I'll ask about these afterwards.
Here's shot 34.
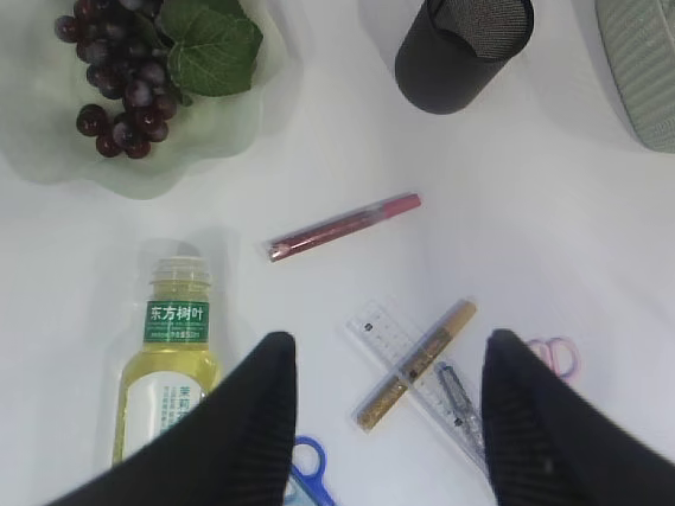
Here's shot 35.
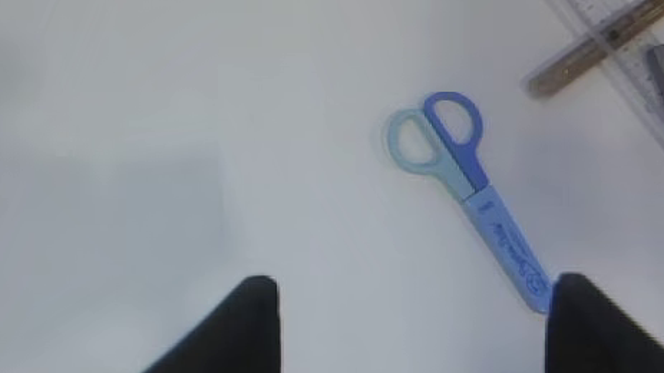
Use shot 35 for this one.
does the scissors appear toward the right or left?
Right.
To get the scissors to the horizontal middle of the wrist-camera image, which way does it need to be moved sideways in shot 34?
Left.
